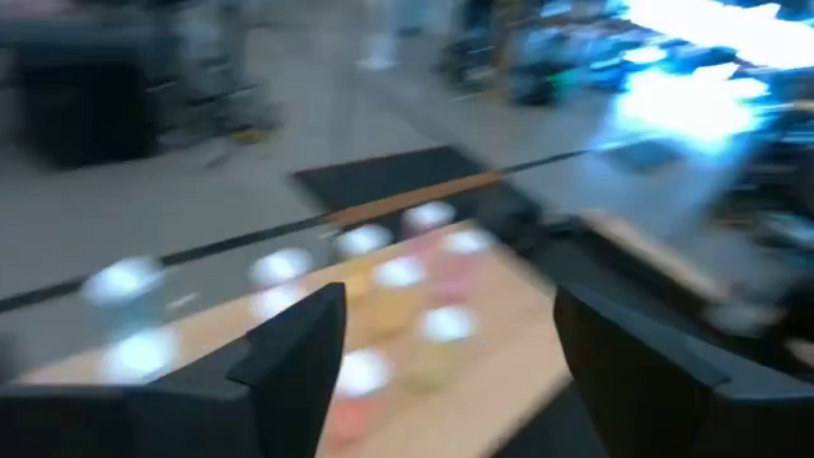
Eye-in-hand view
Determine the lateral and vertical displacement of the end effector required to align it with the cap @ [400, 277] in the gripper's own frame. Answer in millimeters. Go 20 mm to the left and 102 mm down.
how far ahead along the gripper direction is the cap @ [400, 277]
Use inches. It's 8.9 in.
